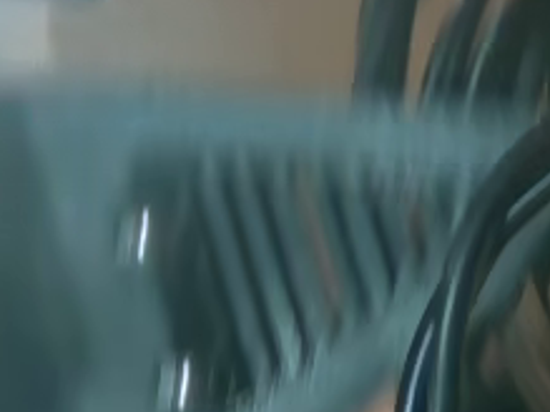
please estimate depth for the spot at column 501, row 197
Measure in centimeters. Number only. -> 10.3
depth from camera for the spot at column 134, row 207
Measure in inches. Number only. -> 4.4
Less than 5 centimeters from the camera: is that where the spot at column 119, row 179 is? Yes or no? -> no
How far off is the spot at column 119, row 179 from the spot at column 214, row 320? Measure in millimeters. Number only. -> 22
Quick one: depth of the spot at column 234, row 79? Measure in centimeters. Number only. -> 86.8
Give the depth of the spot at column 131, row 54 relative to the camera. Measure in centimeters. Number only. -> 86.6
